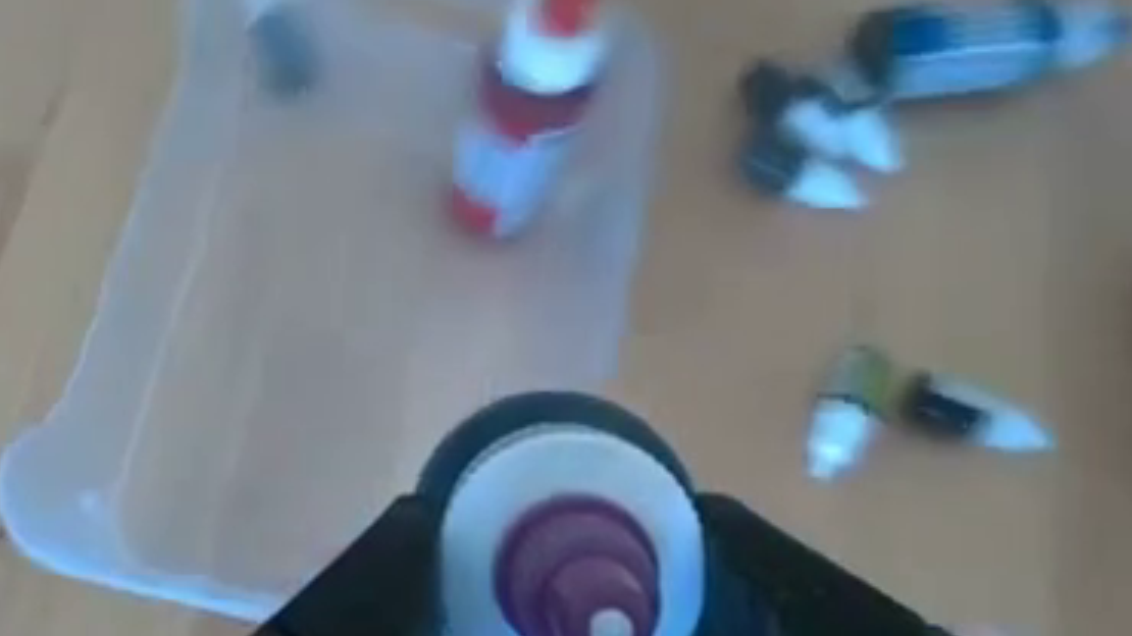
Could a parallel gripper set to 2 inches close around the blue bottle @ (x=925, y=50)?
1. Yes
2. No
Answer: 1. Yes
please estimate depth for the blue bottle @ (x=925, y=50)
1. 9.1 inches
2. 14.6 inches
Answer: 2. 14.6 inches
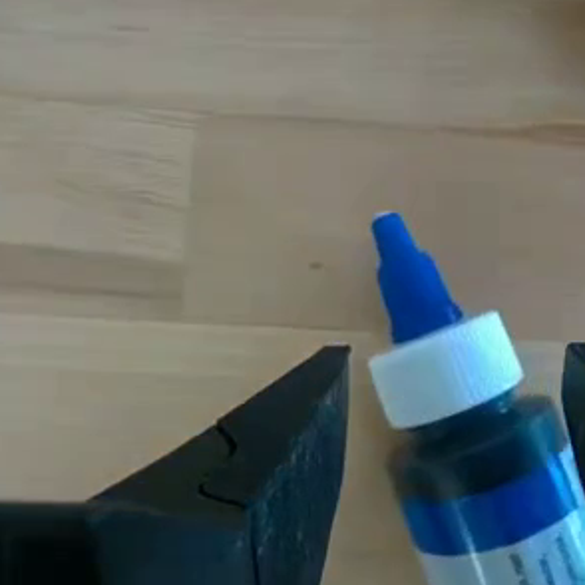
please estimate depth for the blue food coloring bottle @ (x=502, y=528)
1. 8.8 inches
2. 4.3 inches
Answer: 2. 4.3 inches
